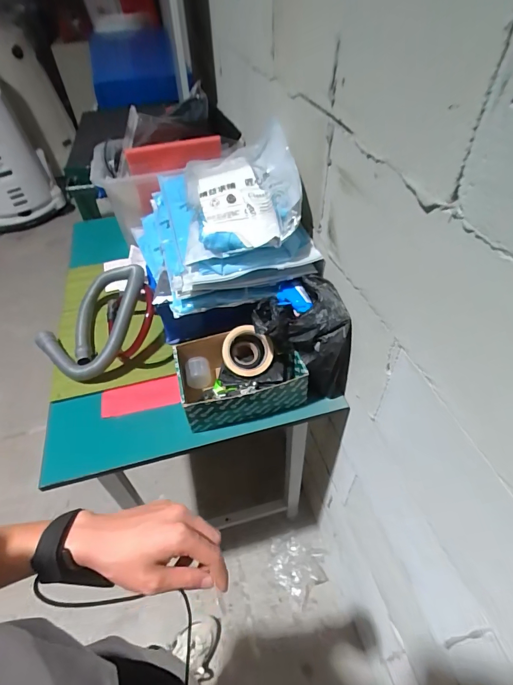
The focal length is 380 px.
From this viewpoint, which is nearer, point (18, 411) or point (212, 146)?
point (212, 146)

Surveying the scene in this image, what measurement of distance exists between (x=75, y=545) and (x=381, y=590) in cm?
75.3

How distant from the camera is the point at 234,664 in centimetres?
108.6

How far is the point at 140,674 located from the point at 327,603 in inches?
38.28

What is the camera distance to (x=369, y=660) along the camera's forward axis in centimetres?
105.1

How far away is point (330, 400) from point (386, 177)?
442mm

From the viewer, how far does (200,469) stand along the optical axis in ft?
4.941

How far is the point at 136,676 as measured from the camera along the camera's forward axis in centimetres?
39.0

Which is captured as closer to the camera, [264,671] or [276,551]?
[264,671]

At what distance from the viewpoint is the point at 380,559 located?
0.854 metres

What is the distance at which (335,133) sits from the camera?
630mm

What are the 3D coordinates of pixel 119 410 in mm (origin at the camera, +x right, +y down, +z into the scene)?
(-288, 143, 797)

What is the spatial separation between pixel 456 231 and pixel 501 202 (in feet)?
0.234

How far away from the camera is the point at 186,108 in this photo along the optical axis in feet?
3.629

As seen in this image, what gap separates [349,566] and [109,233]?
55.46 inches

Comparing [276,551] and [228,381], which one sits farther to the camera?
[276,551]

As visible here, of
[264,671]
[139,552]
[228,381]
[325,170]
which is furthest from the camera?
[264,671]

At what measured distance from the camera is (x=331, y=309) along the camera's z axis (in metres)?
0.692

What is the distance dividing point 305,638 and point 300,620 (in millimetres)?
47

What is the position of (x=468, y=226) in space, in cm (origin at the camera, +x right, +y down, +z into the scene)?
(21.1, -11.6, 37.7)

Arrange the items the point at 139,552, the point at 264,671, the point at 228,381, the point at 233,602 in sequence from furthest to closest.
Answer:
the point at 233,602, the point at 264,671, the point at 228,381, the point at 139,552

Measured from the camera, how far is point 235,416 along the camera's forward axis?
2.427 feet

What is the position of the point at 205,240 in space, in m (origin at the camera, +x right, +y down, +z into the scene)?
(-0.099, -0.196, 0.729)
